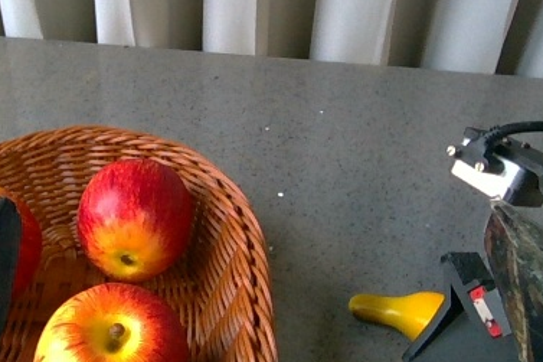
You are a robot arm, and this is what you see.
In gripper-forward terms, how far away is the wicker basket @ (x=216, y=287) from the tips? [centimeters] Number only. 16.1
The red apple @ (x=111, y=349) is how far from the camera? [centimeters] Number only. 25.7
left or right for the red apple @ (x=111, y=349) left
Looking at the wrist feed, should the fingers be moved up or down to point at the red apple @ (x=111, y=349)? down
